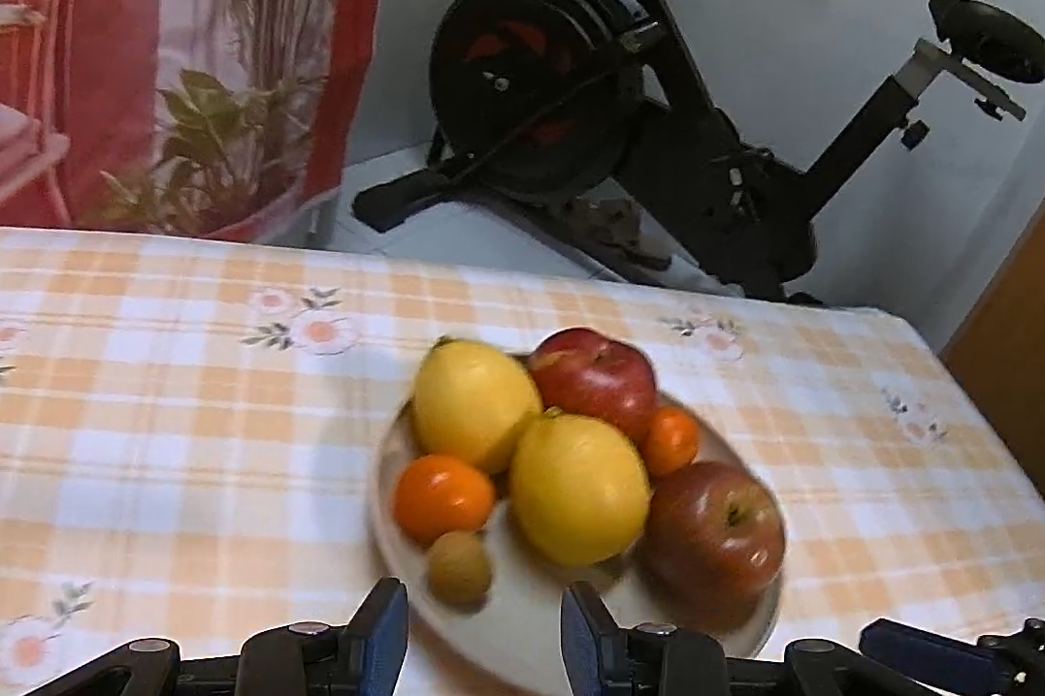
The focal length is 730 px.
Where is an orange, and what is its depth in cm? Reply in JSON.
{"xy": [440, 493], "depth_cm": 29.4}
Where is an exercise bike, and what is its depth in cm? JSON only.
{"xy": [542, 108], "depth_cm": 126.2}
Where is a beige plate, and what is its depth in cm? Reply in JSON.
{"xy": [509, 638], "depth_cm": 28.6}
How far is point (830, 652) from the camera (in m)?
0.091
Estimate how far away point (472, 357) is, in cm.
31.5
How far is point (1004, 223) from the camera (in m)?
1.079
